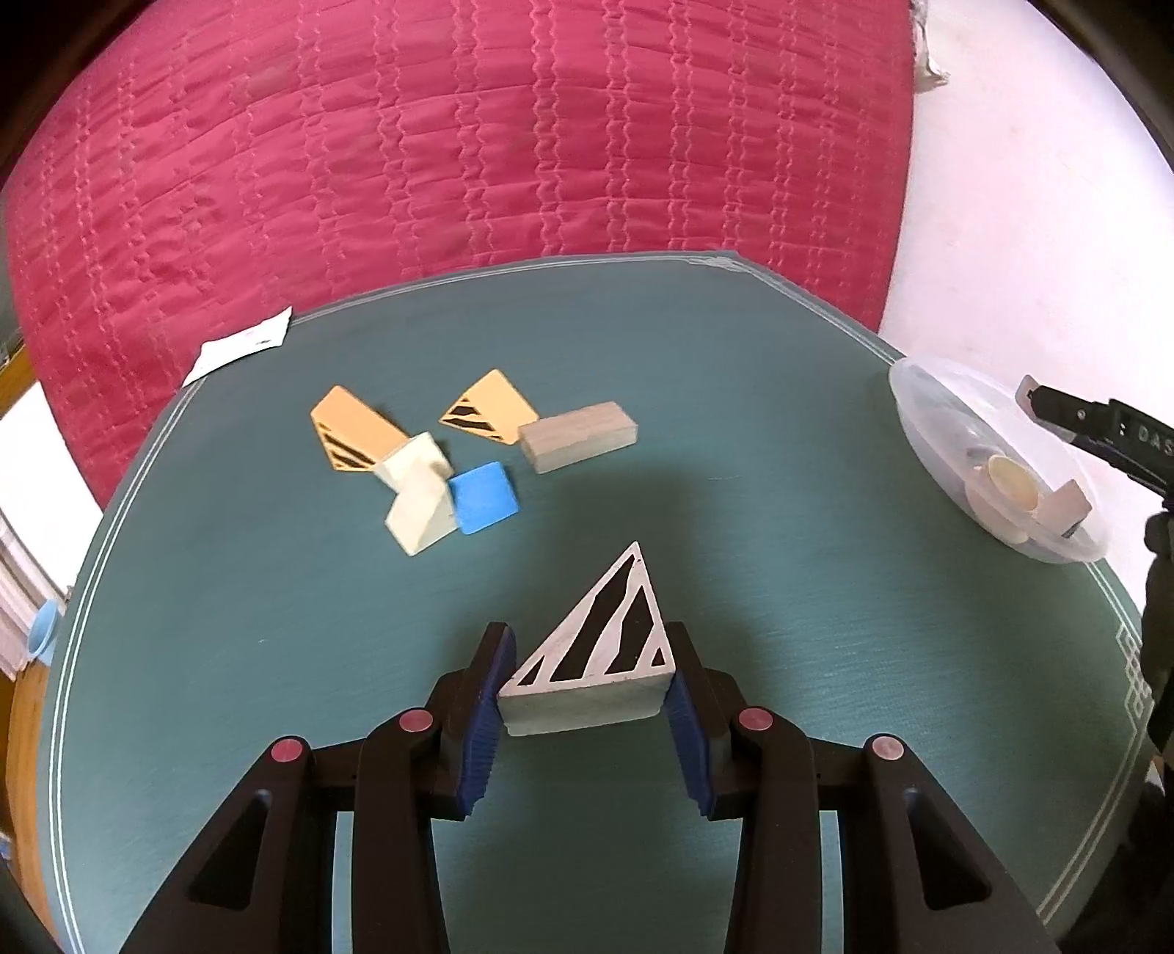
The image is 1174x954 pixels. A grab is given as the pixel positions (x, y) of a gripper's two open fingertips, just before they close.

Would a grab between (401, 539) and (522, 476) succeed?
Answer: No

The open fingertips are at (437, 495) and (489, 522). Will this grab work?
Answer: No

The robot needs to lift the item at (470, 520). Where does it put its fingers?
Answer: [[448, 476], [462, 536]]

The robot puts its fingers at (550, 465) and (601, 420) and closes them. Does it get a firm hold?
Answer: No

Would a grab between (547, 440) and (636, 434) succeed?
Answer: No

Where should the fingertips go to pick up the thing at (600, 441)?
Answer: [[556, 407], [613, 481]]

